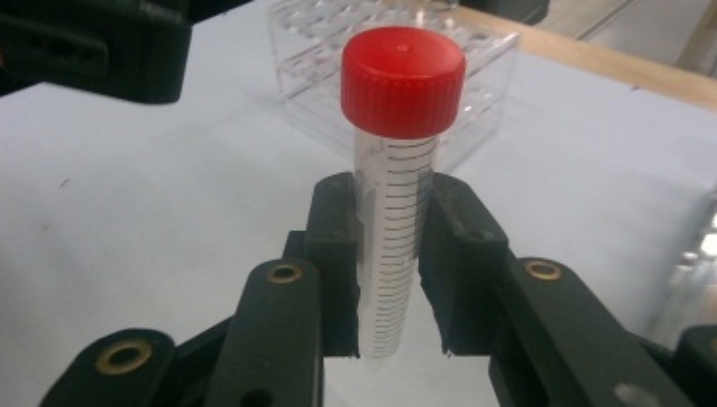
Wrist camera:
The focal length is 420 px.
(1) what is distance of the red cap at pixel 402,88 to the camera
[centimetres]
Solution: 6.1 cm
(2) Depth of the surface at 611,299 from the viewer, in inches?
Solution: 8.4 in
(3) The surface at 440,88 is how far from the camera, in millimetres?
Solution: 62 mm
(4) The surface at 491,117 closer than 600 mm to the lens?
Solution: yes
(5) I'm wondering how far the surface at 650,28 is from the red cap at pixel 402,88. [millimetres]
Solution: 2511 mm
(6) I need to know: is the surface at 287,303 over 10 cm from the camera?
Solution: no
